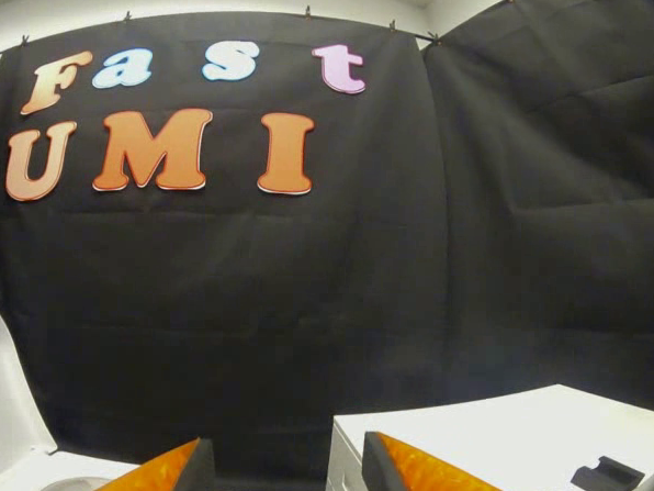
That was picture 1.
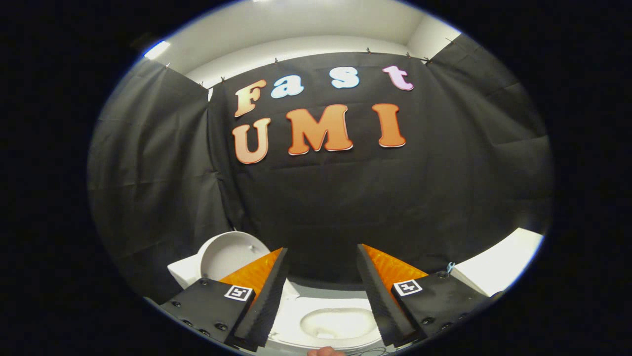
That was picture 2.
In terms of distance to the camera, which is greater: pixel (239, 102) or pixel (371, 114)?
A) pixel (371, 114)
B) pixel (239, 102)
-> B
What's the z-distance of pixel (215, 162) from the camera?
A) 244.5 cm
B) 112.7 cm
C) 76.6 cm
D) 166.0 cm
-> B
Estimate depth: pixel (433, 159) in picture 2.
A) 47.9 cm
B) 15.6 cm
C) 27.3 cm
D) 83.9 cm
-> D
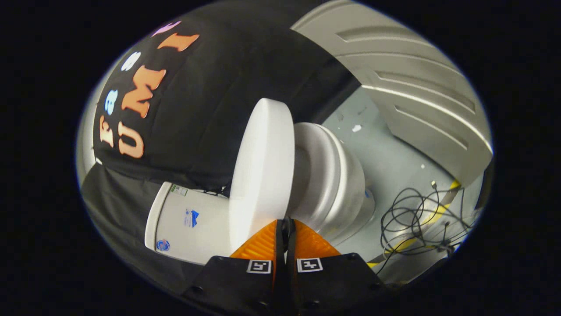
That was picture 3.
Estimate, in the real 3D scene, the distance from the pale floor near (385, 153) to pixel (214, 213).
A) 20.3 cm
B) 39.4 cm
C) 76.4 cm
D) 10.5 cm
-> C
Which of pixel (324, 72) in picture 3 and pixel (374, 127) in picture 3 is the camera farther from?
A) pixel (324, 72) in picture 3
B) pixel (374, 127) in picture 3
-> A
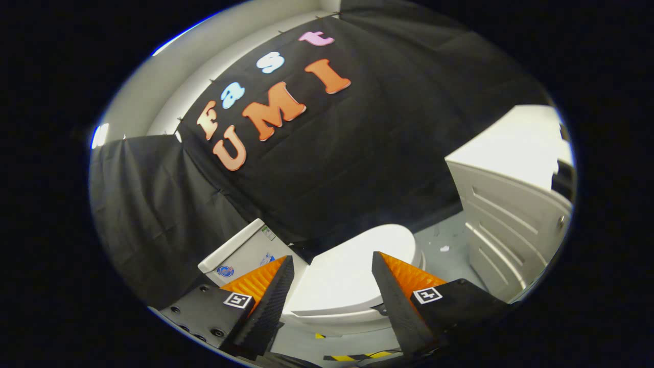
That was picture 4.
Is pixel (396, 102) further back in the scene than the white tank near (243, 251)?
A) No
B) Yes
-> B
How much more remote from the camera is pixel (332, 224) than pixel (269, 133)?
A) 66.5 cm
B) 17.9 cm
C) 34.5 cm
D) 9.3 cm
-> B
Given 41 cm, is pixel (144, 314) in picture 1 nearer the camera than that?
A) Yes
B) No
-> B
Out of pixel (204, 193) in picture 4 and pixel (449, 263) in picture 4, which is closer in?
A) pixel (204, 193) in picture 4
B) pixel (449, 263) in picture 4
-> B
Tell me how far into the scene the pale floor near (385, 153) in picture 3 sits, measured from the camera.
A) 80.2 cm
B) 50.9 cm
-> B
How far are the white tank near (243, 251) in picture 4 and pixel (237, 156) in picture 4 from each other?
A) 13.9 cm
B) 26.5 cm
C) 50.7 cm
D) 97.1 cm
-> D
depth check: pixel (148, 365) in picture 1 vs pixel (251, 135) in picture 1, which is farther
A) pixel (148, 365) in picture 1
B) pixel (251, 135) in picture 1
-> B
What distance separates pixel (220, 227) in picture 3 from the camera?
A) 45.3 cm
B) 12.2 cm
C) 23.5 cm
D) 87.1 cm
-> A
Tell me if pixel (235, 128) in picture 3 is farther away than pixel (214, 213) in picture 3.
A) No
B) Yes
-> B
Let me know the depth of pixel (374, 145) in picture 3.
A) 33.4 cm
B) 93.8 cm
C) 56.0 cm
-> C
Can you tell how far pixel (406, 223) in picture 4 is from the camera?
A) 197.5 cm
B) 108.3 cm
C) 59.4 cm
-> B
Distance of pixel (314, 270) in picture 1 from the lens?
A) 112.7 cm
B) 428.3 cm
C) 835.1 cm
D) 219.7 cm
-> A
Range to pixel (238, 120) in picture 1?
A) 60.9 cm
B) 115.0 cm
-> B
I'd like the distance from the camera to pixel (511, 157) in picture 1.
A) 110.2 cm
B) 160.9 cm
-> A
